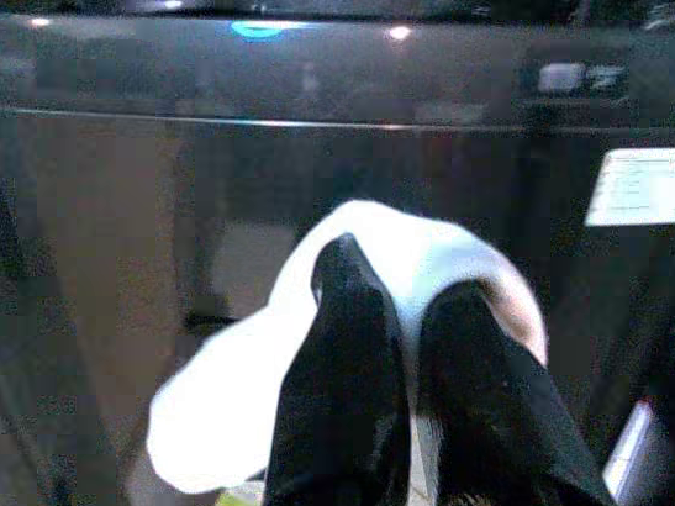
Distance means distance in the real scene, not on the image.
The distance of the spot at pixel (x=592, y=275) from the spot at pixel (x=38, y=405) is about 16.7 in.
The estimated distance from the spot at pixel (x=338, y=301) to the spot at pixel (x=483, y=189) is 8.6 in.
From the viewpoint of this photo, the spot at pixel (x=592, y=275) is 12.2 in away.
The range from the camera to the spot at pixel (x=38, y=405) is 16.1 in.
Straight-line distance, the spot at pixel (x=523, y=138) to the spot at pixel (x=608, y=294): 5.3 in.
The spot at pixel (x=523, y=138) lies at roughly 10.1 in from the camera.
